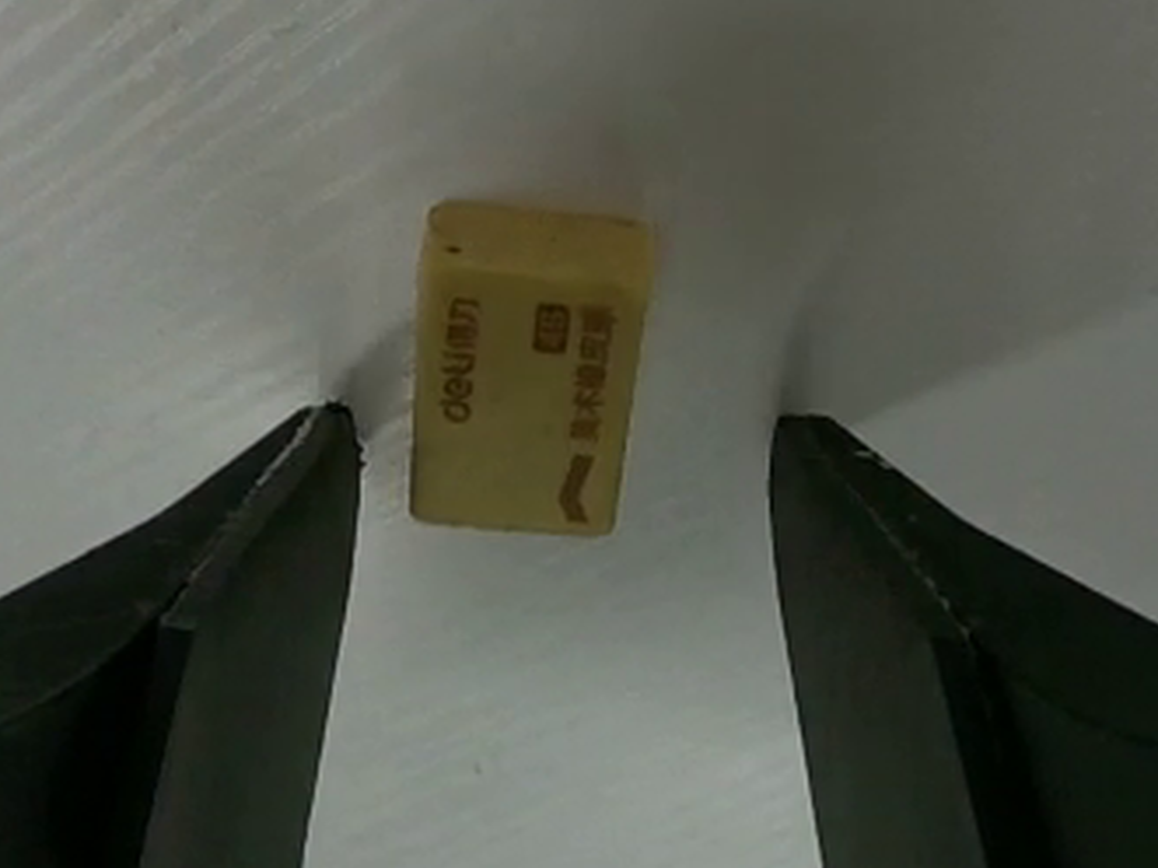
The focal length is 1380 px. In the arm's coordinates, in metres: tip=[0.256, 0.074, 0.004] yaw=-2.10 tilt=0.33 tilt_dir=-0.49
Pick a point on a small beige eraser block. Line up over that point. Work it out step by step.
Small beige eraser block: pixel (537, 292)
Going straight down, the gripper lands at: (558, 442)
Offset right in the image ≈ -0.002 m
Offset up in the image ≈ 0.025 m
Image right, in the arm's axes = (cos(yaw), sin(yaw)) = (cos(-2.10), sin(-2.10)) = (-0.505, -0.863)
Image up, in the arm's axes = (-sin(yaw), cos(yaw)) = (0.863, -0.505)
Move = offset right × image right + offset up × image up = -0.002 × (-0.505, -0.863) + 0.025 × (0.863, -0.505) = (0.023, -0.011) m
Target = tip + move = (0.256, 0.074) + (0.023, -0.011) = (0.279, 0.063) m
Distance to move = √(0.023² + (-0.011)²) = 0.025 m
Already lined up (within 0.02 m)? 0.025 ≥ 0.02, so no
